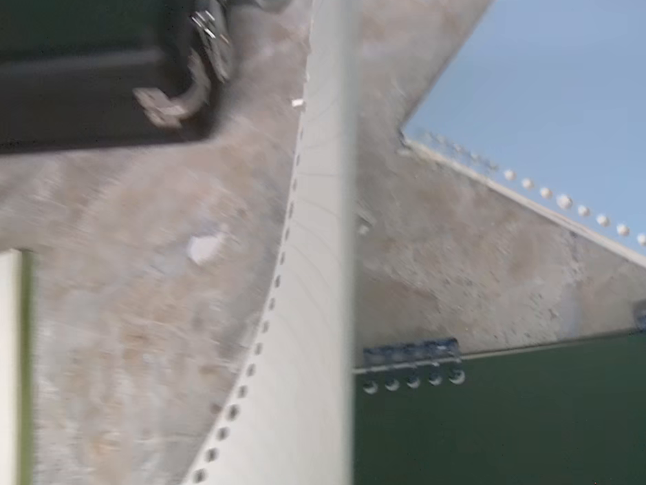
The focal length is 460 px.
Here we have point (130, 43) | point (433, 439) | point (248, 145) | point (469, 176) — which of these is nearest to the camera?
point (433, 439)

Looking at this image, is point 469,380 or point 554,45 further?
point 554,45

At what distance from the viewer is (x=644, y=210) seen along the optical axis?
0.228m

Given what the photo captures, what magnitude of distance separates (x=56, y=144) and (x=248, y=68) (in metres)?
0.120

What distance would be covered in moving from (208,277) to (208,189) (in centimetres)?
5.1

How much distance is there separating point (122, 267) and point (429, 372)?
0.166m

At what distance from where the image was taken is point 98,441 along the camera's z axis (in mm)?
209

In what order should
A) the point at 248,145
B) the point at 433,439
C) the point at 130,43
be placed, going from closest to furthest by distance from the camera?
the point at 433,439 < the point at 130,43 < the point at 248,145

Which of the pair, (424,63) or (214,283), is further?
(424,63)

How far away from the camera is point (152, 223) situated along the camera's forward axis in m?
0.258

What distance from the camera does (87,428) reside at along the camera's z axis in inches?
8.33

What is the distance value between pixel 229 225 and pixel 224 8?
0.447 ft

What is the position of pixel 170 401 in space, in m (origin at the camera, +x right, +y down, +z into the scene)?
(-0.072, 0.070, 0.214)

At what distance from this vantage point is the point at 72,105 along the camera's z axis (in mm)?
249

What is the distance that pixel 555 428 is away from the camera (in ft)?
0.626

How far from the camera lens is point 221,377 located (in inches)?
8.53

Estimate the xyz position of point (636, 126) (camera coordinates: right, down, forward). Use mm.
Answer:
(166, -56, 250)

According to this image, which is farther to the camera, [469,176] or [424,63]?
[424,63]

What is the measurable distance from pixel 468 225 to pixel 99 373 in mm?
196

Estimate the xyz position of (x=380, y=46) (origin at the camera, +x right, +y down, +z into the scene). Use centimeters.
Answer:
(3.6, -11.1, 29.9)

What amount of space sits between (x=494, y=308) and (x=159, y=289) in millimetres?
168

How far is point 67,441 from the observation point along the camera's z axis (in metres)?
0.210

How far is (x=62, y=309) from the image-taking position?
0.239 m
